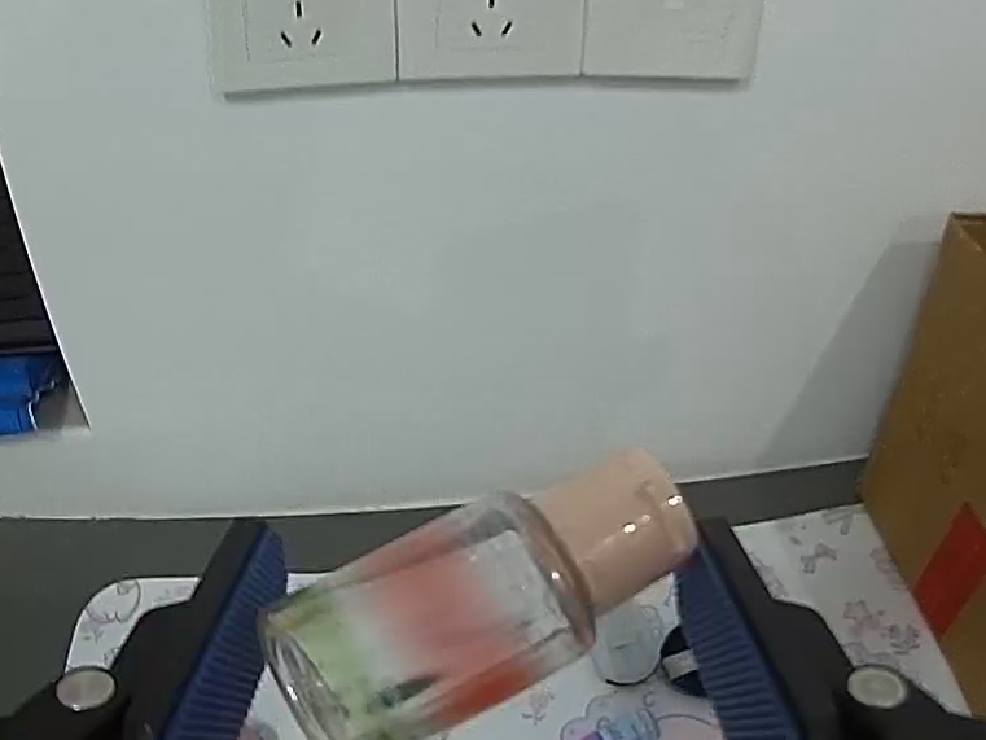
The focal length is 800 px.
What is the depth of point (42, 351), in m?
0.468
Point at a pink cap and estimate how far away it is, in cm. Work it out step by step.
Position in the image: (625, 522)
Endpoints: (590, 469), (652, 581)
Apparent size = √((652 − 590)² + (581 − 469)²) = 128 px
True size ≈ 1.8 cm
Depth = focal length × true size ÷ apparent size = 800 × 1.8 ÷ 128 = 11.2 cm
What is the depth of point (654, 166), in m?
0.394
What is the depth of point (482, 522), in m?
0.104
